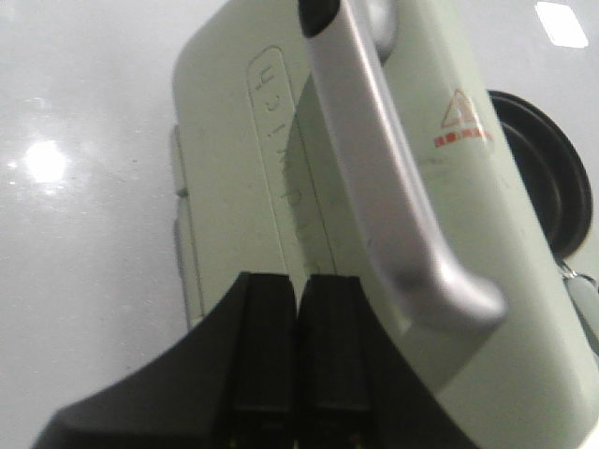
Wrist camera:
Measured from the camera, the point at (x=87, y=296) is 32 centimeters away.
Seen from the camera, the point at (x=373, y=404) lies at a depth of 7 centimeters.
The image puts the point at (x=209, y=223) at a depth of 24 centimeters.
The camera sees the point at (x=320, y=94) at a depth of 13 centimeters.
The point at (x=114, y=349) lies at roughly 31 centimeters from the camera.
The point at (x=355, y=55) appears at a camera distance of 12 centimeters.
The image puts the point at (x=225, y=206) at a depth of 23 centimeters.
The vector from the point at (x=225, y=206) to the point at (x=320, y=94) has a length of 11 centimeters.
